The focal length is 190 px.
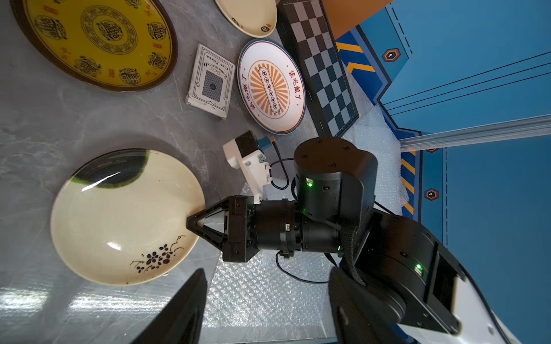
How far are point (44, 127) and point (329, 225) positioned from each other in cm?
31.0

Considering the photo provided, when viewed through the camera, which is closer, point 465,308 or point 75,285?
point 465,308

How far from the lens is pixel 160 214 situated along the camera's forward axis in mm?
261

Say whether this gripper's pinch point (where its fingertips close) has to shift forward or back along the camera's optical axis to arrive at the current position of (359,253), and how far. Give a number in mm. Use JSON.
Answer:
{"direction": "forward", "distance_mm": 85}

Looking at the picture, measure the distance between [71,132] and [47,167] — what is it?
4.1cm

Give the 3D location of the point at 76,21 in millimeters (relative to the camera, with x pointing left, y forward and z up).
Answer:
(219, 218, 157)

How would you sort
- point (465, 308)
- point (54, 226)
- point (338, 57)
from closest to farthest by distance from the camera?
point (465, 308) < point (54, 226) < point (338, 57)

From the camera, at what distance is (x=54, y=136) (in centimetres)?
20.5

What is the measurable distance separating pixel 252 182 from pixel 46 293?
0.766ft

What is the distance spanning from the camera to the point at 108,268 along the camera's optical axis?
0.221 meters

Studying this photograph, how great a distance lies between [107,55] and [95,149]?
4.25 inches

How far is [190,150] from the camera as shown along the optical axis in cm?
29.2

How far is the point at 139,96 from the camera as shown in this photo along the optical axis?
255mm

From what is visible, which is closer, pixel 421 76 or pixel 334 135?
pixel 334 135

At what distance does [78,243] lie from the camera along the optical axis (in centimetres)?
20.8

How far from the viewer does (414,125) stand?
0.784 m

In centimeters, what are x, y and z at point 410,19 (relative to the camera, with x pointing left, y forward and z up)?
(-34.7, 47.2, 34.4)

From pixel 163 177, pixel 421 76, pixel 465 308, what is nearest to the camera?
pixel 465 308

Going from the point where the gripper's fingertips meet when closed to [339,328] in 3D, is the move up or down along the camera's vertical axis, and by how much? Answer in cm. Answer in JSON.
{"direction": "down", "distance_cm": 1.8}

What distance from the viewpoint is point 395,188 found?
0.750 metres

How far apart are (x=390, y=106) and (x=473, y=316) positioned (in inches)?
28.49

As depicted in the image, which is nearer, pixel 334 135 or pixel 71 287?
pixel 71 287

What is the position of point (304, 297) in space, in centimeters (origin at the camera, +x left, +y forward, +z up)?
(-7.7, 42.4, -26.4)

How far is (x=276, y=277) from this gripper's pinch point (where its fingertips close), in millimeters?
322

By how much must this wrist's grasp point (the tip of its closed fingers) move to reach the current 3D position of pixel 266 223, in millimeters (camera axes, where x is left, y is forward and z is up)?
(4, 121, -6)

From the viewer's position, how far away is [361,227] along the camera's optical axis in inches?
6.79

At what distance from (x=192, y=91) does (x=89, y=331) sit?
29.6cm
